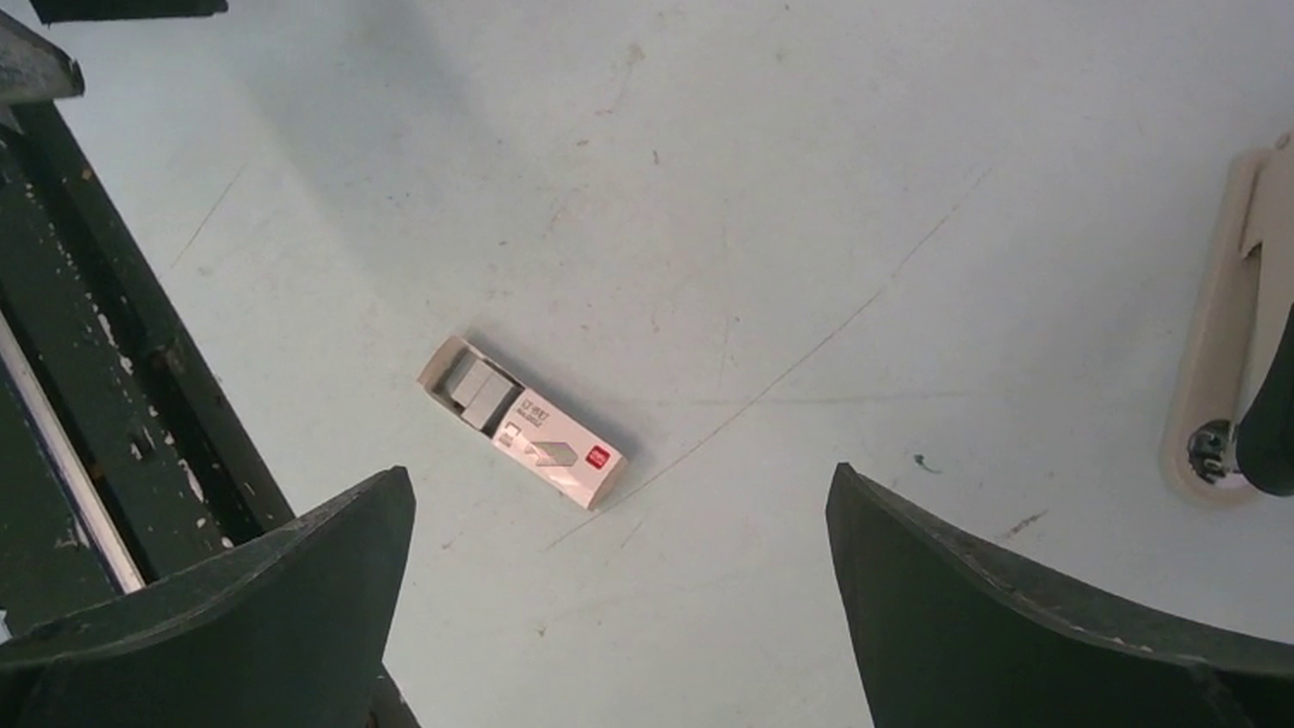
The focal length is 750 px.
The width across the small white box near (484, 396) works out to 29 millimeters.
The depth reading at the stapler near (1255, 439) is 262 millimeters.
